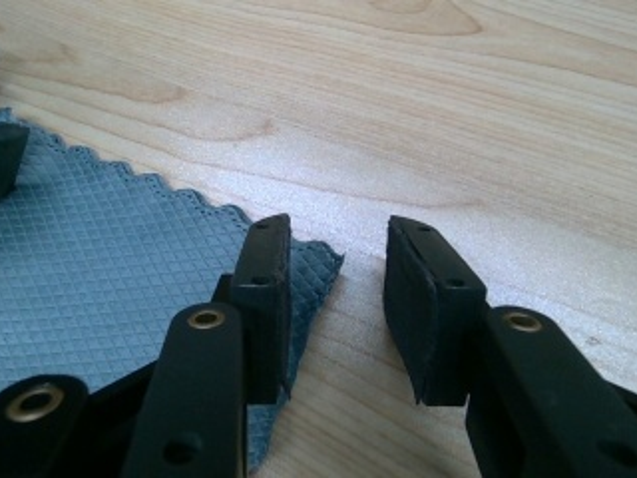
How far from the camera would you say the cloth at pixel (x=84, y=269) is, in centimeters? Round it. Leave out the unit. 12
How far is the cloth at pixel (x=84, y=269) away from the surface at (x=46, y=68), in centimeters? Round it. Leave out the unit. 8
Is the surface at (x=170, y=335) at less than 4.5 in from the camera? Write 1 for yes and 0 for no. 1
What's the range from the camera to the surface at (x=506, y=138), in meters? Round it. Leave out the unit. 0.13
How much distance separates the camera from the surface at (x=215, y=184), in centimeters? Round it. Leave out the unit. 13
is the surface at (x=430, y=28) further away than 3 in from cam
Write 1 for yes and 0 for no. 1
